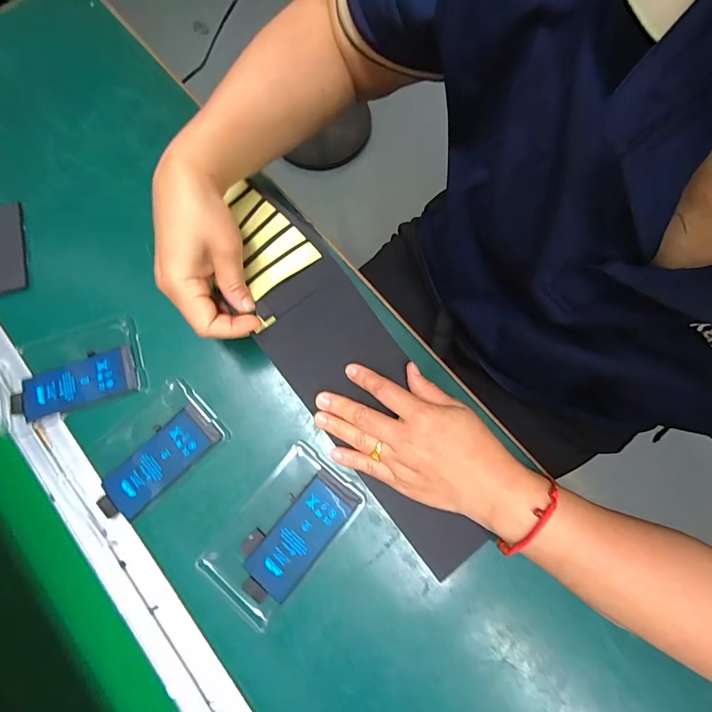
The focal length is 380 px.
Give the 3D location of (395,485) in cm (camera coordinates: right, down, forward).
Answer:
(3.2, 10.4, 31.0)

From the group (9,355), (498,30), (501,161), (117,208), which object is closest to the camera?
(498,30)

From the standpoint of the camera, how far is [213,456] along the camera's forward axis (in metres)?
0.335

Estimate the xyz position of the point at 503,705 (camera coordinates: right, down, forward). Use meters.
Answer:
(0.111, 0.263, 0.289)

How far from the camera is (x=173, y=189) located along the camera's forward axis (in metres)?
0.279

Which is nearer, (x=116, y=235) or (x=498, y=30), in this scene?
(x=498, y=30)

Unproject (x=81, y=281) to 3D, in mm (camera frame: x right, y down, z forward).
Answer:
(-270, -74, 378)

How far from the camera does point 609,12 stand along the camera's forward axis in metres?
0.160

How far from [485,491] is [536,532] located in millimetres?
42

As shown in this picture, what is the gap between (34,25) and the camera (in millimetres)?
471

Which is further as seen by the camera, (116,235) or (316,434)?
(116,235)

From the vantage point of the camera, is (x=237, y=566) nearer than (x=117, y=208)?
Yes

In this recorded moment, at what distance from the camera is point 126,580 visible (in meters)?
0.324

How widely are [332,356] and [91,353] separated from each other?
0.228m

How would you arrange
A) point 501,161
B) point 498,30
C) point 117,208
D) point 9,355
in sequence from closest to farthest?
point 498,30
point 501,161
point 9,355
point 117,208

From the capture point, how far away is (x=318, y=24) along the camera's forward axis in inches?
12.36

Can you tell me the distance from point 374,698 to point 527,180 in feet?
1.255

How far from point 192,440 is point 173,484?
0.039 meters

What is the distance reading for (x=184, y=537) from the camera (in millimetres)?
320

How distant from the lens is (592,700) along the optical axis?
0.289 metres

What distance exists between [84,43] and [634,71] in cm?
59.7

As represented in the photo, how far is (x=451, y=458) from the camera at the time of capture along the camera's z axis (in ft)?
0.947
